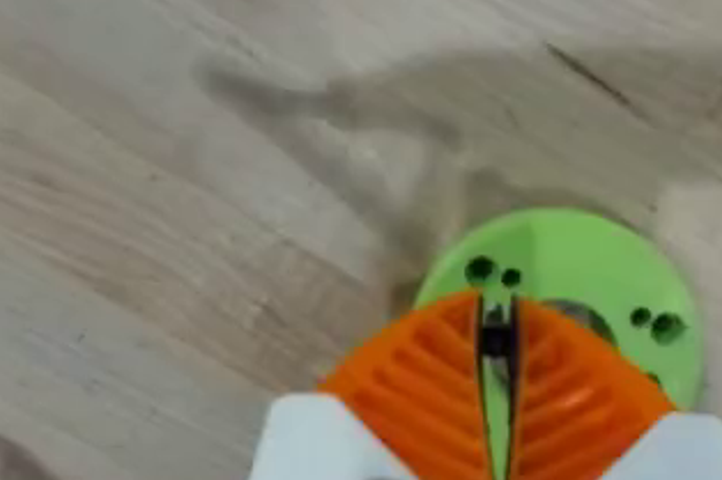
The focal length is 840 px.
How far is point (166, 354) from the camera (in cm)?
26.6
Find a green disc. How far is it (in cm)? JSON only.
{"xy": [557, 256], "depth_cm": 24.7}
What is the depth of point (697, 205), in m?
0.27
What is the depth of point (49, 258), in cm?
25.9
